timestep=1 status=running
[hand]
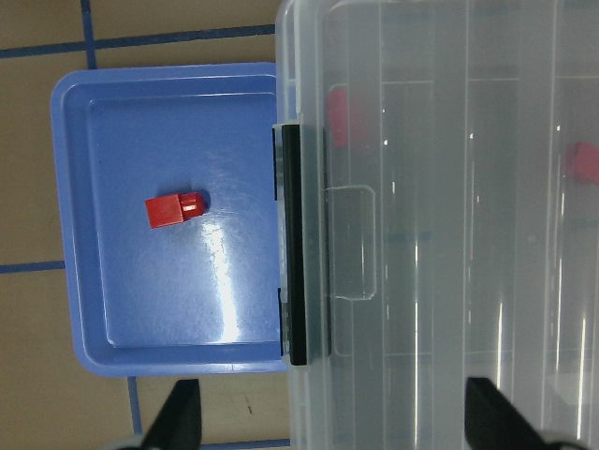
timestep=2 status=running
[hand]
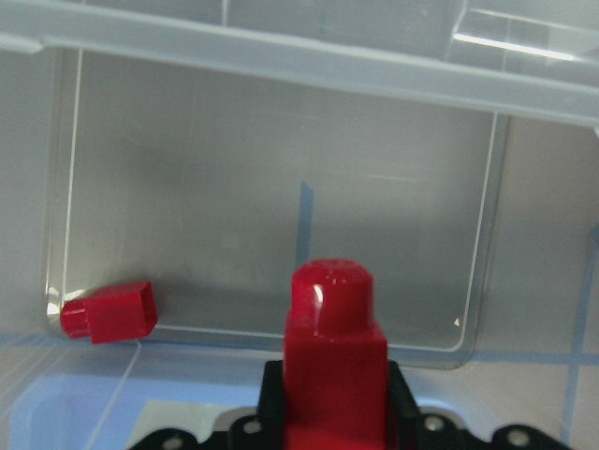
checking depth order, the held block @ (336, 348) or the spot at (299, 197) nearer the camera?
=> The held block @ (336, 348) is nearer.
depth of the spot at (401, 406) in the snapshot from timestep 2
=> Its depth is about 12.4 cm.
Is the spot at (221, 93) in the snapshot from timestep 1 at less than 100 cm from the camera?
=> yep
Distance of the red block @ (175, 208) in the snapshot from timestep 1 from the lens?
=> Close to 45.7 cm.
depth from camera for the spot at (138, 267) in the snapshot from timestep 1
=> 49.3 cm.
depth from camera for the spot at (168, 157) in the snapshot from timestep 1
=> Approximately 47.9 cm.
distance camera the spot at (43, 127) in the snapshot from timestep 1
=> I'd say 47.8 cm.
